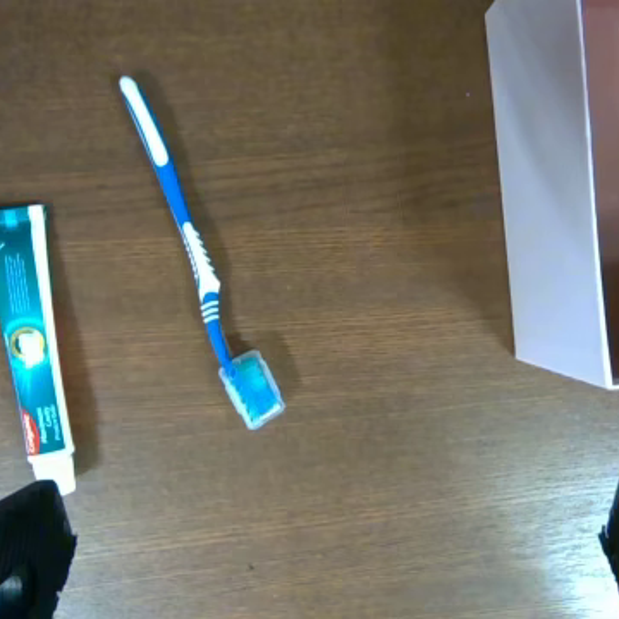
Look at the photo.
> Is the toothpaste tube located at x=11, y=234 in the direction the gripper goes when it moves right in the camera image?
no
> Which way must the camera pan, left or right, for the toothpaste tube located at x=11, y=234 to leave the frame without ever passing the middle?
right
